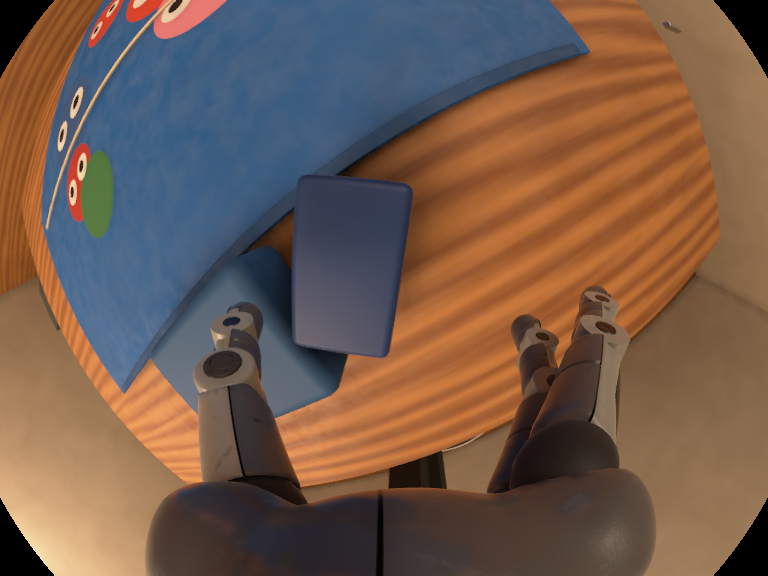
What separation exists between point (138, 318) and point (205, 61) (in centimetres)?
46.6

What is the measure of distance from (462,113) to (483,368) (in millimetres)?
339

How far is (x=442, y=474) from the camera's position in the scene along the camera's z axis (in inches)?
31.87

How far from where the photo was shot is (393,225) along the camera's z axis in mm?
187

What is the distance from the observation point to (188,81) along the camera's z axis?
219 mm

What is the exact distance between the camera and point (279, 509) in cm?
3.1

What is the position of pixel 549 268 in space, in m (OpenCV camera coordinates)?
(0.218, -0.026, 0.300)

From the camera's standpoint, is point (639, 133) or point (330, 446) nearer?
point (639, 133)

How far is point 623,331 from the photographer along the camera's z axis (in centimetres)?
7.0

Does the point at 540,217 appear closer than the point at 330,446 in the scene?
Yes

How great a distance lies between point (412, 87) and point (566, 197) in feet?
0.756

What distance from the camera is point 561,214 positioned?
0.904ft

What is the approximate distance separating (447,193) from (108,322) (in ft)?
2.452

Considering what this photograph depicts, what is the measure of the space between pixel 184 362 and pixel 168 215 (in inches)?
8.41

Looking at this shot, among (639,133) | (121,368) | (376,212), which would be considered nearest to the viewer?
(376,212)

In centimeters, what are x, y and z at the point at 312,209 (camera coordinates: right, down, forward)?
(-5.3, -5.8, 18.5)

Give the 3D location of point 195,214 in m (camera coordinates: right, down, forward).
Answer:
(-0.258, -0.101, 0.287)

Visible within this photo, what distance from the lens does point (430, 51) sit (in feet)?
0.695

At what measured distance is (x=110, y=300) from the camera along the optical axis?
34.9 centimetres

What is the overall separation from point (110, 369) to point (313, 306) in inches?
30.81

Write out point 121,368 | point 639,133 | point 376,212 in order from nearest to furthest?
point 376,212, point 639,133, point 121,368

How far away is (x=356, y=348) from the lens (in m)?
0.223

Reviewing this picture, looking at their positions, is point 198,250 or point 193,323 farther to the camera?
point 198,250
